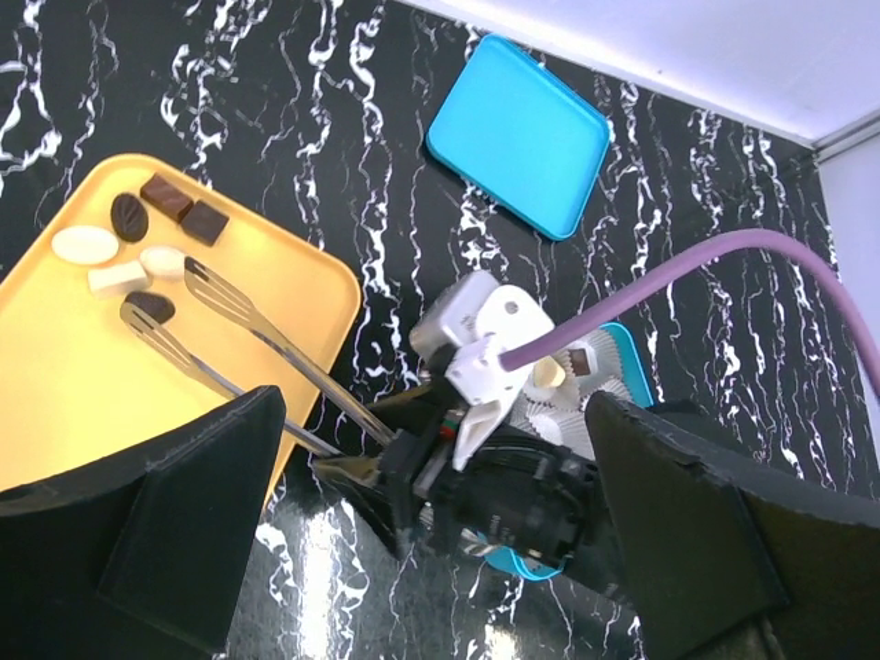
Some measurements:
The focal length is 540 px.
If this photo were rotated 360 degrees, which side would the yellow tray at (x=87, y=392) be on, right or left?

left

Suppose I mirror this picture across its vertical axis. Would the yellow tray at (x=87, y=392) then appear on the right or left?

right

